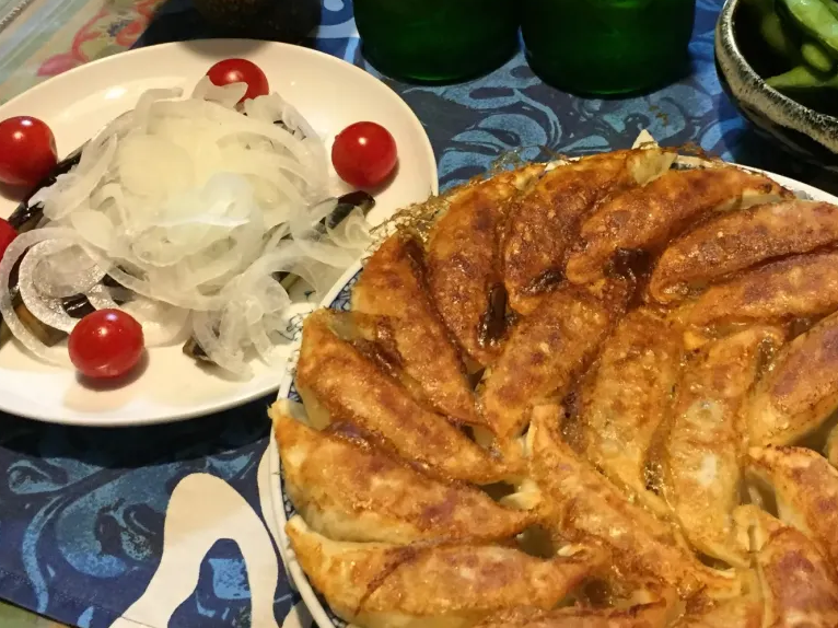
| range to the cherry tomato at (106, 344) | 51 centimeters. |
